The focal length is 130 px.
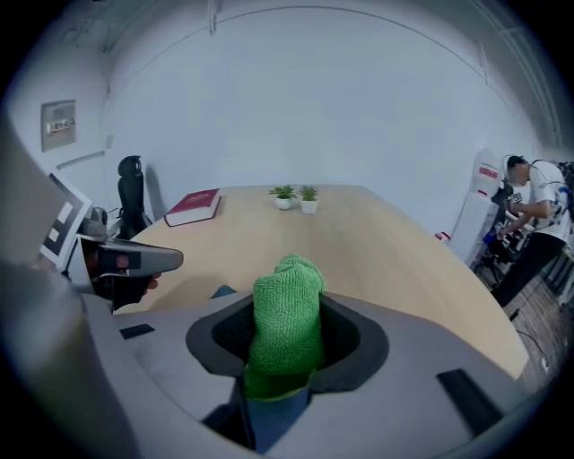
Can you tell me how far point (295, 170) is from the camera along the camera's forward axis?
0.846m

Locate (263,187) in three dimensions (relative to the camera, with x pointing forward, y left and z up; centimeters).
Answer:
(80.5, 15.4, 22.5)

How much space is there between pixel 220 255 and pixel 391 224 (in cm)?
47.4

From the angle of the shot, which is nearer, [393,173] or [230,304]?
[230,304]

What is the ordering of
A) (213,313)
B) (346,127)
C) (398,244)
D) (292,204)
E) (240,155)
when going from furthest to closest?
1. (240,155)
2. (346,127)
3. (292,204)
4. (398,244)
5. (213,313)

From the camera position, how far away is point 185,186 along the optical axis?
100.3 centimetres

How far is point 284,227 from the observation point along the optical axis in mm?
369

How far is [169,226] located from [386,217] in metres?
0.758

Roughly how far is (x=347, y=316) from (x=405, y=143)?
3.681 feet

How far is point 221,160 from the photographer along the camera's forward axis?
2.848 feet

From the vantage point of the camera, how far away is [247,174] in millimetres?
893

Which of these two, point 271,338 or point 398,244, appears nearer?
point 271,338

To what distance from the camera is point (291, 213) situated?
0.446 meters

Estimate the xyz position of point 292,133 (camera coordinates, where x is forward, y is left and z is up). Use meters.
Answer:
(0.744, -0.026, 0.564)

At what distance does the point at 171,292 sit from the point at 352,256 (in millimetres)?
343

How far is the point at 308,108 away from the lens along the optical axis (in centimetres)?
66.5

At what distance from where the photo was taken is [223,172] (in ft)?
2.976

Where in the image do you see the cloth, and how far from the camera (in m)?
(287, 325), 0.073 m
